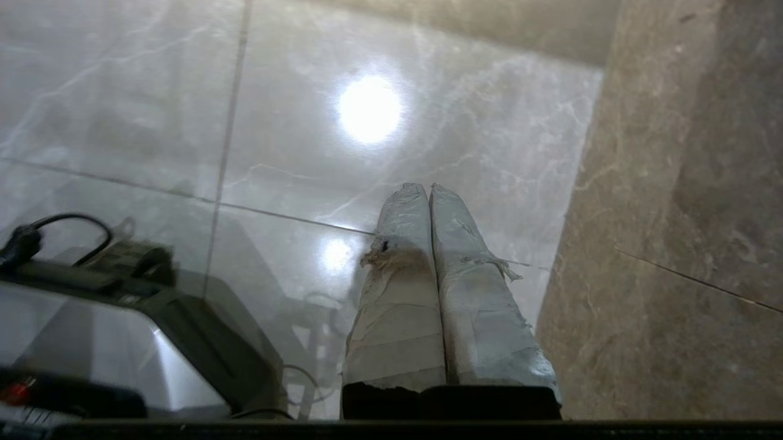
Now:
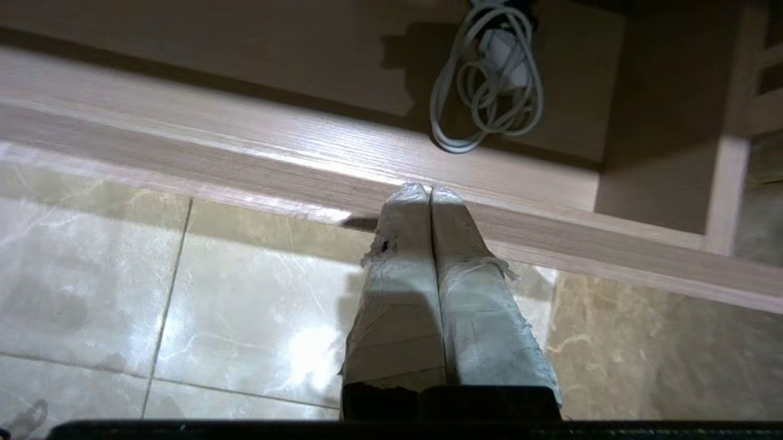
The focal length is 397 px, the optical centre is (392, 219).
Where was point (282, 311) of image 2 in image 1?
[331, 146]
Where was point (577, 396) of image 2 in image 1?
[601, 219]
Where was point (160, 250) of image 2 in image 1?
[218, 87]
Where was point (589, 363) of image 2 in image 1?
[615, 187]
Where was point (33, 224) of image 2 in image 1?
[103, 60]
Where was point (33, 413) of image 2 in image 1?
[124, 227]
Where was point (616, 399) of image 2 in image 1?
[638, 209]
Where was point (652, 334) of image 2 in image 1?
[680, 140]
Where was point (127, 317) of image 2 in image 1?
[193, 148]
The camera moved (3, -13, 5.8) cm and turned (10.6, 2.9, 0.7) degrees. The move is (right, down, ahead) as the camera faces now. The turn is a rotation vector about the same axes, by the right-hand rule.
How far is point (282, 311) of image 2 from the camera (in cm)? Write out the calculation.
In image 1: (331, 146)
Lens distortion: small
Corrected for the turn = (331, 146) rotated by (-10.6, -2.9, -0.7) degrees = (311, 221)
Shift in y = 221 - 311 = -90 px
Pixels from centre = 221 - 219 = 2 px
Depth = (focal length · move down - pixels from centre · move ahead) / shift = (397 · (-13) - 2 · 5.8) / (-90) = (-5161 - 11.6) / (-90) = -5172.6 / (-90) = 57.5 cm
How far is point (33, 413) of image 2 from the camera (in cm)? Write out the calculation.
In image 1: (124, 227)
Lens distortion: small
Corrected for the turn = (124, 227) rotated by (-10.6, -2.9, -0.7) degrees = (88, 307)
Shift in y = 307 - 413 = -106 px
Pixels from centre = 307 - 219 = 88 px
Depth = (focal length · move down - pixels from centre · move ahead) / shift = (397 · (-13) - 88 · 5.8) / (-106) = (-5161 - 510.4) / (-106) = -5671.4 / (-106) = 53.5 cm
